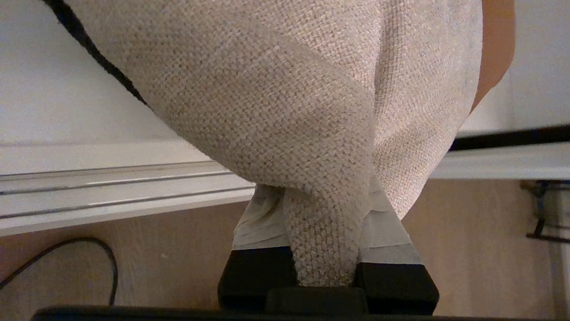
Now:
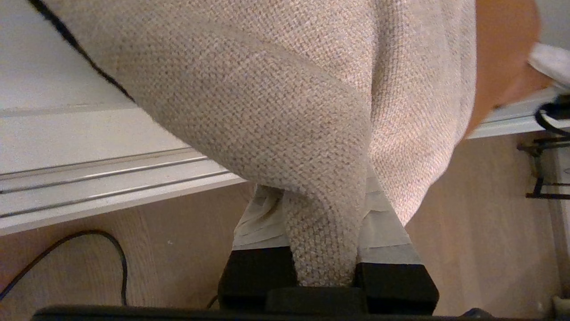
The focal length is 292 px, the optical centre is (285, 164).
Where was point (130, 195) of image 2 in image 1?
[129, 206]
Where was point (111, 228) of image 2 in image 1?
[106, 237]
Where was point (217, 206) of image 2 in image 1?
[215, 223]
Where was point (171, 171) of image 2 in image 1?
[173, 185]
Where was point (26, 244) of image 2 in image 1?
[20, 246]
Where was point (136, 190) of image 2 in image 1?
[136, 201]
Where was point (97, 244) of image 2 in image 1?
[90, 252]
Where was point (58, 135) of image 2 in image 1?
[65, 141]
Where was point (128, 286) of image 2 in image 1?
[116, 297]
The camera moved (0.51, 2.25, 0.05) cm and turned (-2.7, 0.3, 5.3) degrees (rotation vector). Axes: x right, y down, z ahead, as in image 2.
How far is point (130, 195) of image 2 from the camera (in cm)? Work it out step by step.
Same point in image 1: (129, 206)
Lens distortion: small
Without the rotation = (129, 206) rotated by (2.7, -0.3, -5.3) degrees = (132, 206)
Shift in y = 206 − 195 = 11 px
Pixels from centre = 206 − 164 = 42 px
Depth = (focal length × move down − pixels from centre × move ahead) / shift = (292 × 2.25 − 42 × 0.05) / 11 = (657 − 2.1) / 11 = 654.9 / 11 = 59.5 cm
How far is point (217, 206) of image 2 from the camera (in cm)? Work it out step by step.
Same point in image 1: (215, 223)
Lens distortion: small
Without the rotation = (215, 223) rotated by (2.7, -0.3, -5.3) degrees = (219, 215)
Shift in y = 215 − 206 = 9 px, too small to triangulate
Estimated depth ≈ 74.4 cm
